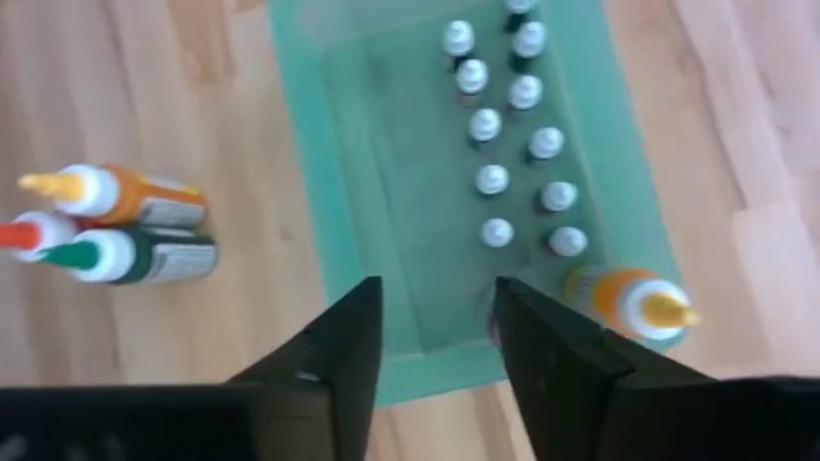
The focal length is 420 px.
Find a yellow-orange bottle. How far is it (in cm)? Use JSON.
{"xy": [109, 194], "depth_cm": 22.6}
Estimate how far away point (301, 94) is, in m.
0.311
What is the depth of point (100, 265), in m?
0.215
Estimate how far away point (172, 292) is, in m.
0.312
